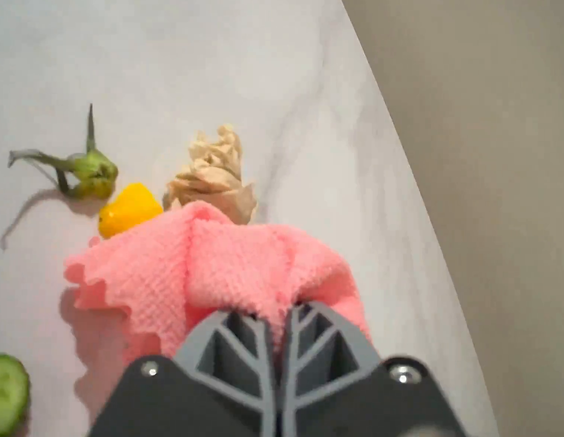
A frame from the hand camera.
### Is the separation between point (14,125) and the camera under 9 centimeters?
No

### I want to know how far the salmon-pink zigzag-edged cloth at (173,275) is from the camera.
From the lens, the salmon-pink zigzag-edged cloth at (173,275) is about 11.1 centimeters away.

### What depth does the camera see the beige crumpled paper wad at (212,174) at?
The distance from the camera to the beige crumpled paper wad at (212,174) is 16.0 centimeters.

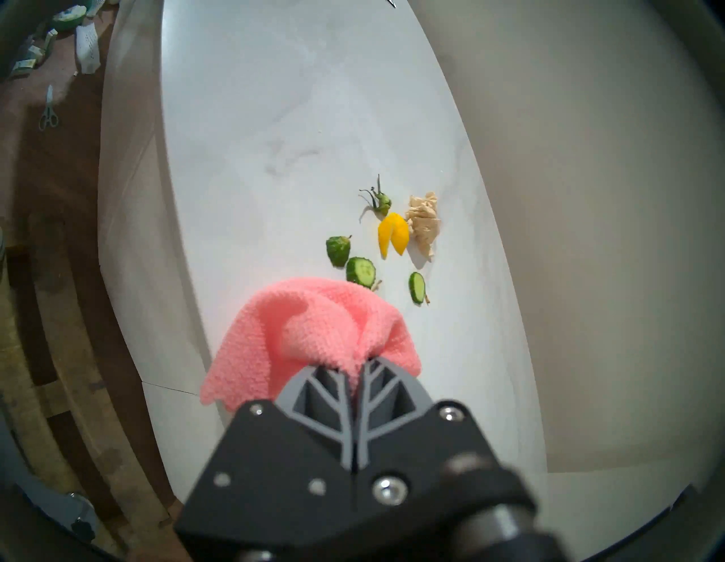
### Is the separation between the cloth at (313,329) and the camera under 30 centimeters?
Yes

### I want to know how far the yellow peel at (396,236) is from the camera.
From the lens, the yellow peel at (396,236) is about 25.5 centimeters away.

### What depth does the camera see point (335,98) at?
The distance from the camera to point (335,98) is 23.7 centimeters.

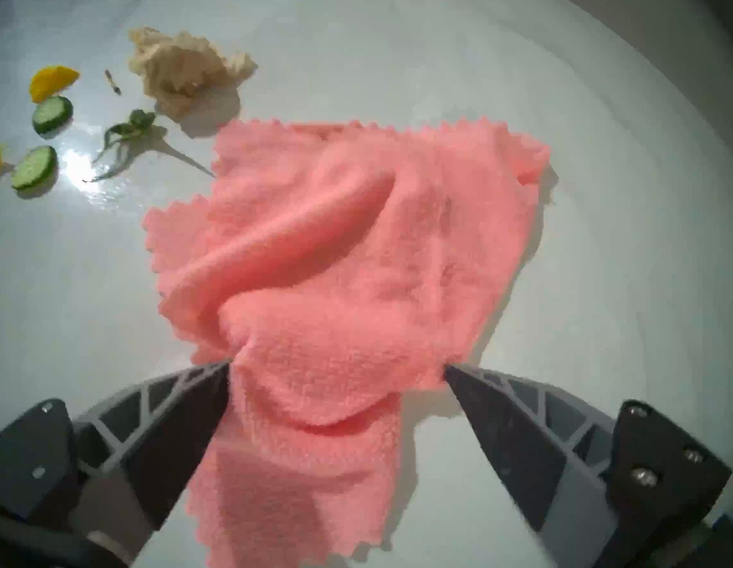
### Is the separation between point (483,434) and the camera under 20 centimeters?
Yes

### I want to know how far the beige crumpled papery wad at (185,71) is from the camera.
From the lens, the beige crumpled papery wad at (185,71) is about 14.5 centimeters away.

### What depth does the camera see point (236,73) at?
The distance from the camera to point (236,73) is 17.6 centimeters.

